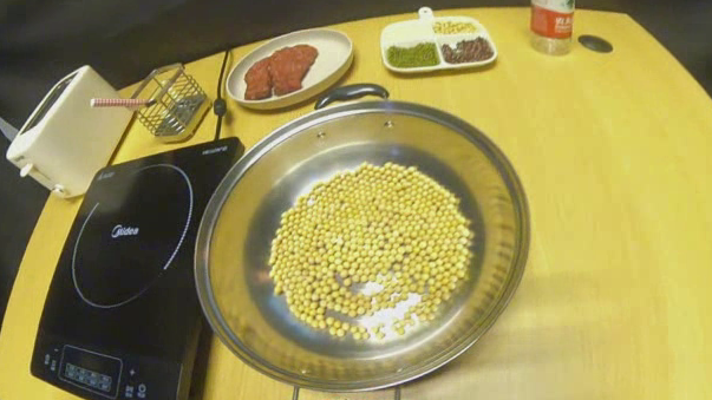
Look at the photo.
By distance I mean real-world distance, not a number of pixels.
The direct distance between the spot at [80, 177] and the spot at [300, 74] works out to 0.386 m.
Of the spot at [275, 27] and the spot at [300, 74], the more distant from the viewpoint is the spot at [275, 27].
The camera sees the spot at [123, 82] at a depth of 0.681 m.
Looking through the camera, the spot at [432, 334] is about 0.263 m away.
